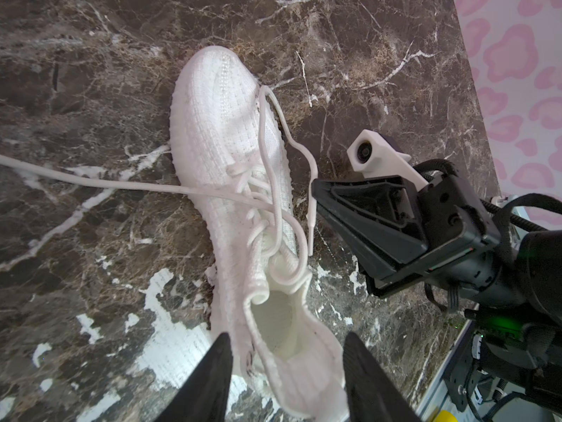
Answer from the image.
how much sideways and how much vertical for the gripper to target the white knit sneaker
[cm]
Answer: 1.4cm to the right, then 4.6cm down
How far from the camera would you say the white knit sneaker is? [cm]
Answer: 13.5cm
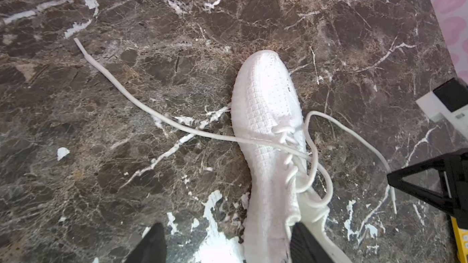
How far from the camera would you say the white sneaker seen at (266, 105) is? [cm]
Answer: 24.3cm
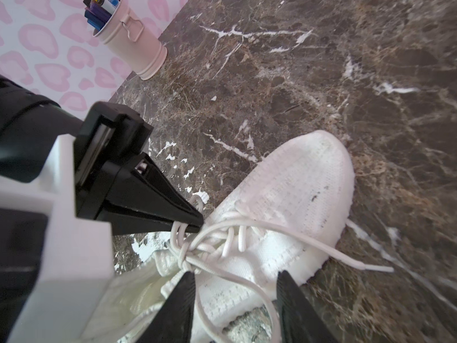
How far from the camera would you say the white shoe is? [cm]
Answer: 13.9cm
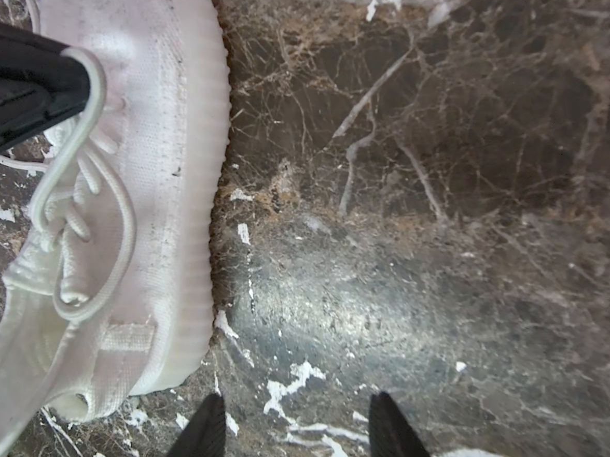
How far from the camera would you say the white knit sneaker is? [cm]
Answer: 15.9cm
